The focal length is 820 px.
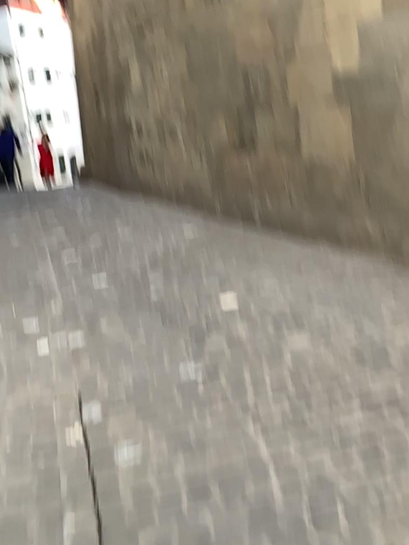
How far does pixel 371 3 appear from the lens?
485cm

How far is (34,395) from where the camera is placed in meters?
4.01

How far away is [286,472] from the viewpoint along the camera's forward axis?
300 centimetres

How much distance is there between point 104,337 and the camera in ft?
15.9

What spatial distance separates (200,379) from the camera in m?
4.05

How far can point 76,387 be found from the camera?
408 centimetres

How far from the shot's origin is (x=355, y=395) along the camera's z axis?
3.66 meters

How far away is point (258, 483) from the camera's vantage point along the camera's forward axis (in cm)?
294

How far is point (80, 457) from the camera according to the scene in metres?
3.29
